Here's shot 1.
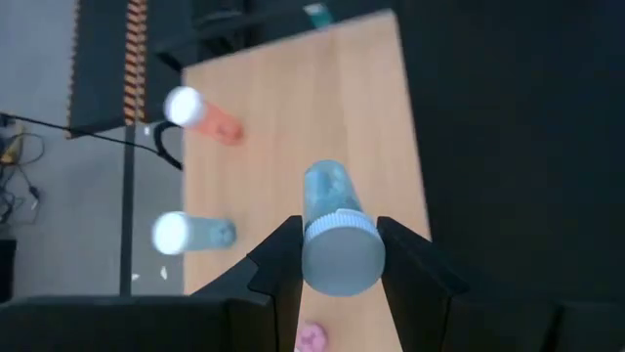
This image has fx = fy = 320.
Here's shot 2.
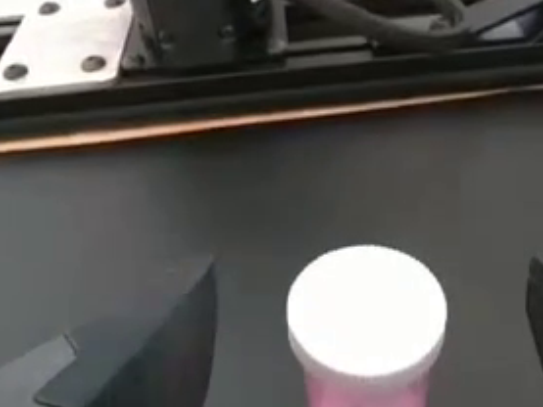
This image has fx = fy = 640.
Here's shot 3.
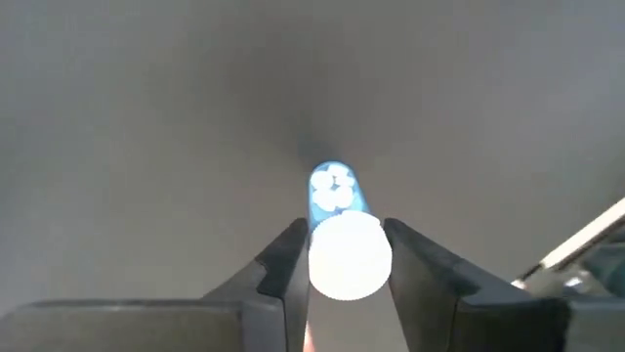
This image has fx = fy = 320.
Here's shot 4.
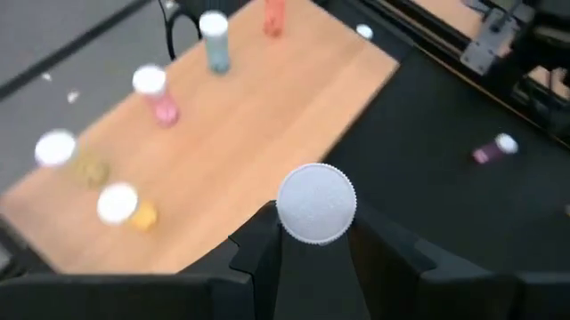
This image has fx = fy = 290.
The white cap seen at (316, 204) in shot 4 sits 97 mm from the camera.
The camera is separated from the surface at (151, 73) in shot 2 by 246 mm.
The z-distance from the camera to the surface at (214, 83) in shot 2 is 243 mm.
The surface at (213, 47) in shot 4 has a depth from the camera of 290 mm.
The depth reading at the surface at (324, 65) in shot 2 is 242 mm.
